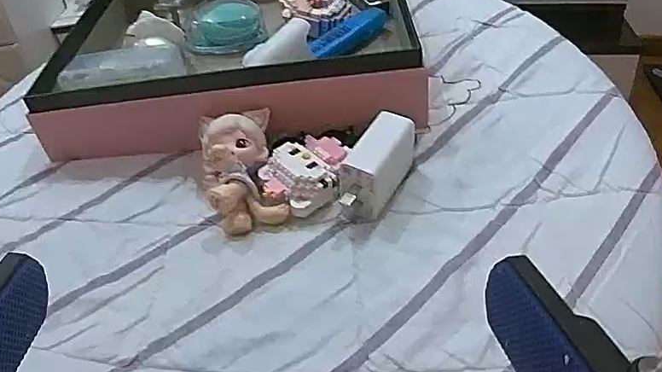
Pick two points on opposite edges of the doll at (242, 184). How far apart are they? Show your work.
Real span ≈ 7.0 cm
Edges: (227, 113), (252, 227)
Apparent span = sqrt((252 - 227)^2 + (227 - 113)^2) = 117 px
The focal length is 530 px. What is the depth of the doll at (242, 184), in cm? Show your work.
Depth = focal length * real span / apparent span = 530 * 7.0 / 117 = 31.7 cm
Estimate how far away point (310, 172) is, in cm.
29.1
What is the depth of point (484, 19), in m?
0.423
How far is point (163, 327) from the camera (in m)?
0.251
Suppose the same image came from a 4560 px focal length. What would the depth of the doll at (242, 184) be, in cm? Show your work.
Depth = focal length * real span / apparent span = 4560 * 7.0 / 117 = 272.8 cm
